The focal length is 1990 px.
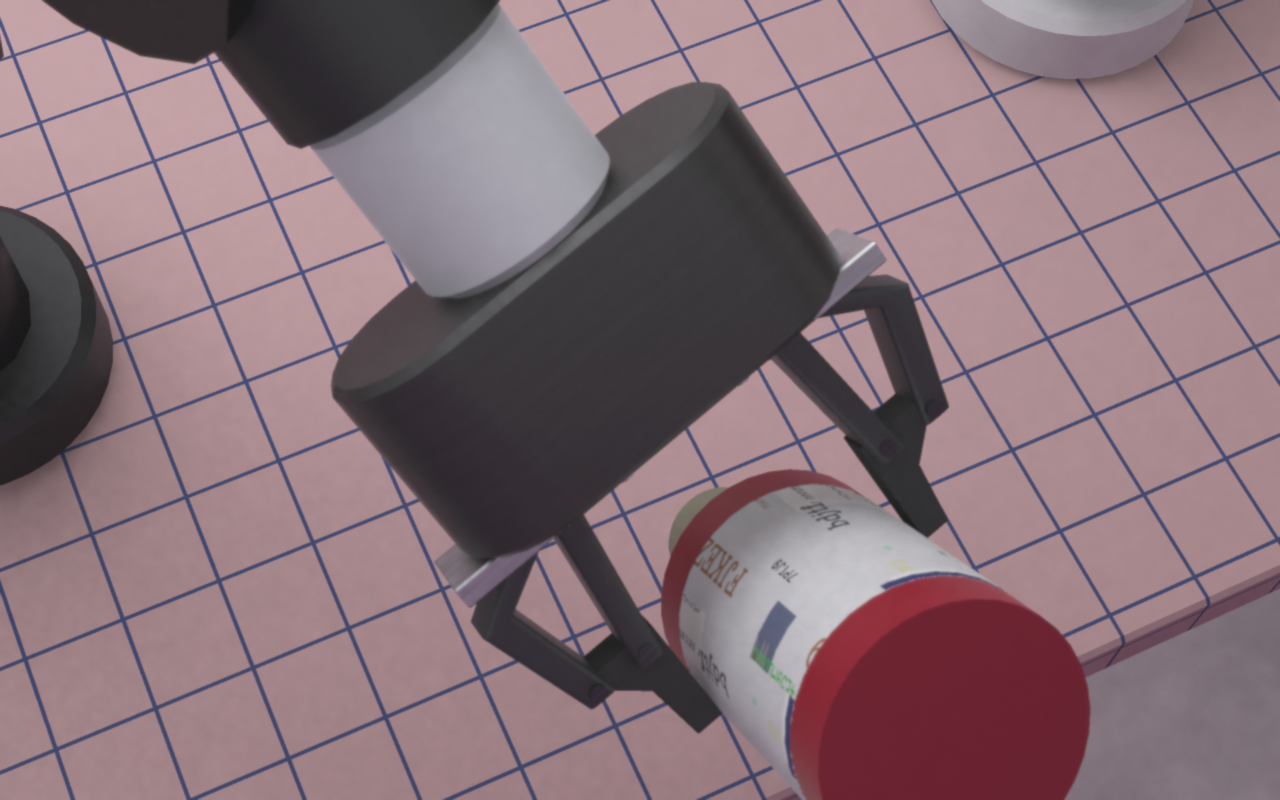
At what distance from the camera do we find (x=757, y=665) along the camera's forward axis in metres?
0.45

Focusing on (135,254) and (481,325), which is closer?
(481,325)

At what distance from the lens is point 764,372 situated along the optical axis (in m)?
0.70

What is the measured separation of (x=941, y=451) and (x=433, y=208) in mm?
320

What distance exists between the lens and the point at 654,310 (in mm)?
431

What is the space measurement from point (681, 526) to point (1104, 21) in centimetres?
30.0

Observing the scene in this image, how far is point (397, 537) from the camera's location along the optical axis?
674 millimetres

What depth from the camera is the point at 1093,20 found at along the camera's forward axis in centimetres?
73.3

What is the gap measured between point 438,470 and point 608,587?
0.183ft

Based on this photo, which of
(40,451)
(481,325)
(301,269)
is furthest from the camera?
(301,269)

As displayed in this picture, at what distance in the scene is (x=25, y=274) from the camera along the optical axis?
2.216 ft

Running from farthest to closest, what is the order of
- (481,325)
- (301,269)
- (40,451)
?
(301,269) > (40,451) > (481,325)

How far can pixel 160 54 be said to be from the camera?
0.41m

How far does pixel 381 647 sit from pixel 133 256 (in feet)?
0.58

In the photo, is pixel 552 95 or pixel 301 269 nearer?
pixel 552 95

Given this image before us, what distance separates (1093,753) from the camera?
1372mm

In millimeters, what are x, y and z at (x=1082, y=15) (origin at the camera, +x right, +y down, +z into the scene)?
(163, -142, 734)

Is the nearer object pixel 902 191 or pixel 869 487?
pixel 869 487

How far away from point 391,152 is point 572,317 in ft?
0.17

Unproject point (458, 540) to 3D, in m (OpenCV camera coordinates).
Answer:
(-0.041, 0.032, 0.449)

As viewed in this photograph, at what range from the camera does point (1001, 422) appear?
0.70 m

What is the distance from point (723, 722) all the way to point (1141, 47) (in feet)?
1.00

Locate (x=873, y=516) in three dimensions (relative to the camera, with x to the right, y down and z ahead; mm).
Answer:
(56, 28, 477)
